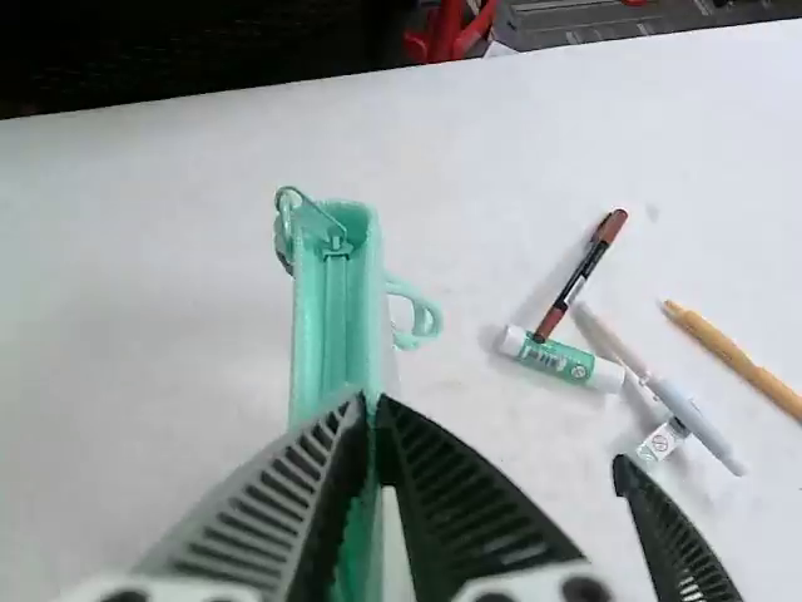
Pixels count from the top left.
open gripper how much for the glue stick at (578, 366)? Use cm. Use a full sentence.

To grasp the glue stick at (578, 366), the gripper must open about 2.1 cm.

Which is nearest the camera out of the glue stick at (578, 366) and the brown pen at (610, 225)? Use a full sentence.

In the comparison between the glue stick at (578, 366) and the brown pen at (610, 225), the closer to the camera is the glue stick.

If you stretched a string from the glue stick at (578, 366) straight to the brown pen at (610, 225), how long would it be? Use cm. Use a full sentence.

The brown pen at (610, 225) lies at a distance from the glue stick at (578, 366) of about 12.9 cm.

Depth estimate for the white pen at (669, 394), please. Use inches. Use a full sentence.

The white pen at (669, 394) sits 15.2 in from the camera.

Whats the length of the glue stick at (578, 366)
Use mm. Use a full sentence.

The longest measurement of the glue stick at (578, 366) is around 86 mm.

